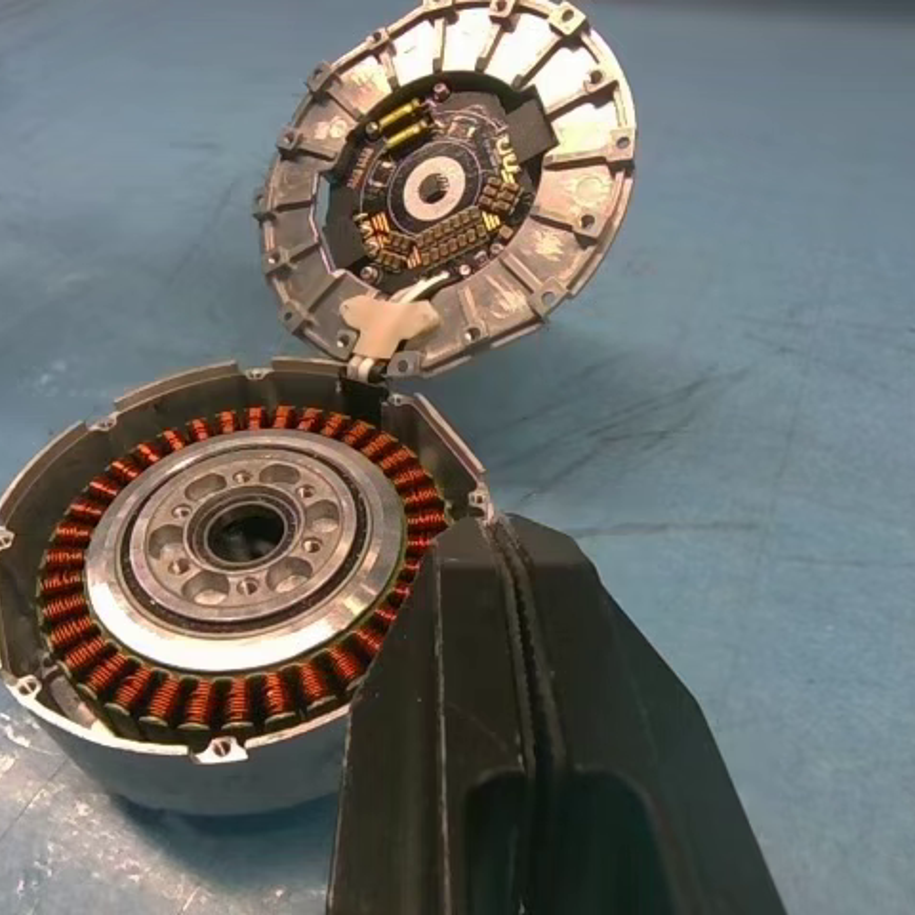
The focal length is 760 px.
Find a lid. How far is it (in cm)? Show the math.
Location: (445, 195)
Edges: (266, 260), (630, 98)
Apparent span = √((630 - 266)² + (260 - 98)²) = 398 px
Physical span ≈ 9.3 cm
Distance from the camera = focal length · physical span / apparent span = 760 · 9.3 / 398 = 17.8 cm
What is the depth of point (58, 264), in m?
0.281
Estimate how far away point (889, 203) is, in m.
0.285
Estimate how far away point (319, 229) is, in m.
0.190
